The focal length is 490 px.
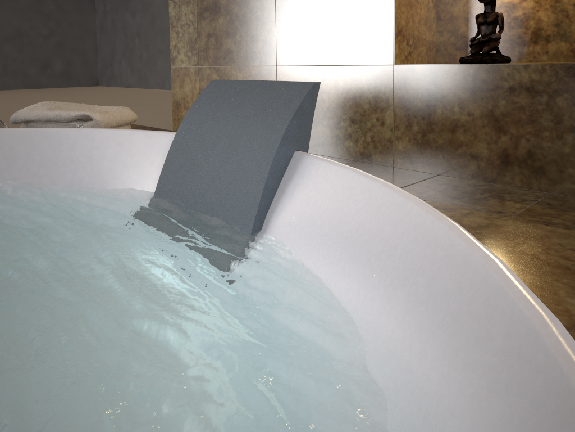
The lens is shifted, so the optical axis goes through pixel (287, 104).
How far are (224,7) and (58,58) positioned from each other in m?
7.08

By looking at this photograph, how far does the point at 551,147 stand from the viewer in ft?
4.35

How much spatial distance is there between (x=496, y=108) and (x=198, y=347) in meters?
1.20

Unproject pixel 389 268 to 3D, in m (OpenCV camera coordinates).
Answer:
(0.11, 0.17, 0.51)

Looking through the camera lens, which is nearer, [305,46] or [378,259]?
[378,259]

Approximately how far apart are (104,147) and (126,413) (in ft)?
2.81

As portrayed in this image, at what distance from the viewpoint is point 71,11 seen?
8488 millimetres

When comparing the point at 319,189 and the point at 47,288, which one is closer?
the point at 47,288

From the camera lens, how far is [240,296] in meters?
0.59

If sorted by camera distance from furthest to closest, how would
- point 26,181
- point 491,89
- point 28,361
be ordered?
1. point 491,89
2. point 26,181
3. point 28,361

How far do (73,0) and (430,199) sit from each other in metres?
8.56

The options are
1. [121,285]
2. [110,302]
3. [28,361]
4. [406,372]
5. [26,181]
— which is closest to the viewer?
[406,372]

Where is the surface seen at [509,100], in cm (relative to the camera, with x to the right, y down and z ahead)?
(64, -1, 140)

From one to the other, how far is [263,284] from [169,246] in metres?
0.20

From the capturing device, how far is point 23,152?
1214mm

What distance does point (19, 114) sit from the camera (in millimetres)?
1470

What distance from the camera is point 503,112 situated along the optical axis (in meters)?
1.41

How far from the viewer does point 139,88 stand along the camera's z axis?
7.81 metres

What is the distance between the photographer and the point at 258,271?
0.65 meters

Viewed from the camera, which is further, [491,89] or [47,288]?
[491,89]

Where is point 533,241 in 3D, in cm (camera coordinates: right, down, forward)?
(33, 18, 65)

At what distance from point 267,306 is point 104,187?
0.69 metres

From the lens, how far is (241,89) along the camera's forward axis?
104 centimetres
